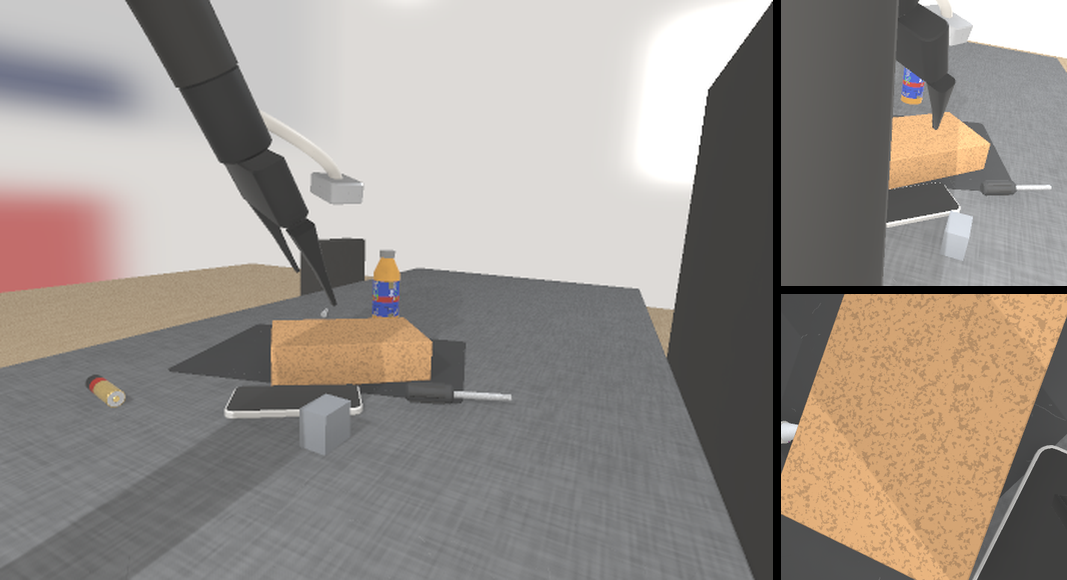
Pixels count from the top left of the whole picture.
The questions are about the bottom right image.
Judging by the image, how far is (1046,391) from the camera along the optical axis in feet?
0.705

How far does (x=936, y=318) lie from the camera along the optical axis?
18.1cm

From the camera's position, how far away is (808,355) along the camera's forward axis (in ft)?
0.839

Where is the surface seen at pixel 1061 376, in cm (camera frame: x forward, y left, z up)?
(21.4, -9.2, 4.0)

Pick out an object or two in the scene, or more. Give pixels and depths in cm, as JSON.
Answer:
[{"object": "box", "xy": [923, 412], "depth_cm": 17.7}, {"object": "phone", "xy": [1041, 549], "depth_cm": 19.9}]

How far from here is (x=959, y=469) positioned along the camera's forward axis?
0.558 ft

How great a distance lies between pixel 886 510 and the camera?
17.6 cm

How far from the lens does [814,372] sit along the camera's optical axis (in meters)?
0.253

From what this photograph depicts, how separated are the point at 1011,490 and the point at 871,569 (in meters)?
0.118

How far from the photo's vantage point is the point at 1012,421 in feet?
0.547

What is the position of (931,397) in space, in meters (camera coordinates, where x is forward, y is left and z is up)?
(0.177, -0.004, 0.022)

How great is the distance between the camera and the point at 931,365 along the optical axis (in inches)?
7.03

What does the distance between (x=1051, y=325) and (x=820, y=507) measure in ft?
0.544
